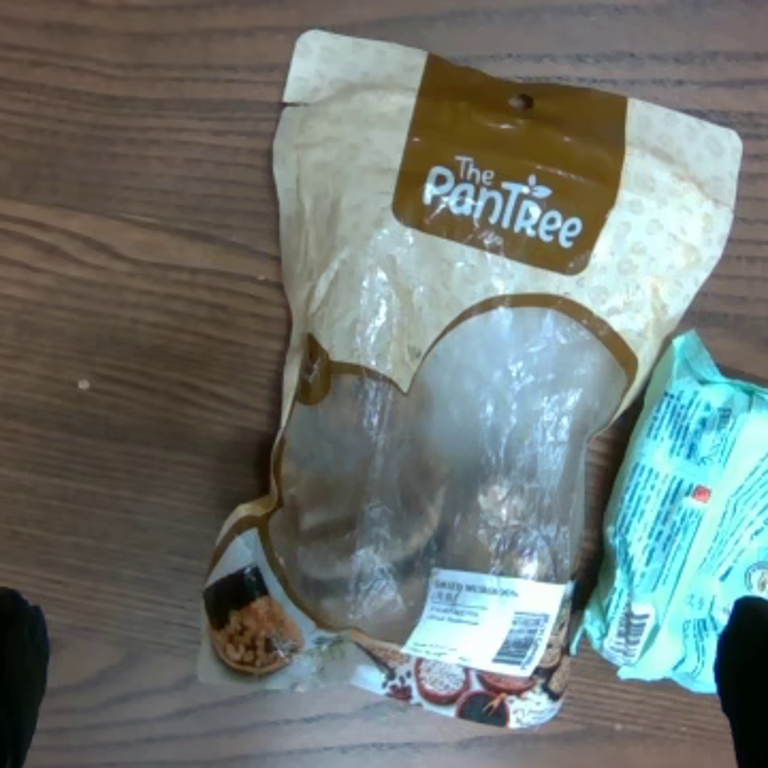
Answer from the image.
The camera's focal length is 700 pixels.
From the camera's viewpoint, should the teal packet seen at 745,466 be moved right or left to close the sideways gap to the brown pouch? left
To put a marker next to the brown pouch on the side farthest from the teal packet seen at 745,466, should it go on the right or left of the brown pouch in the photo? left
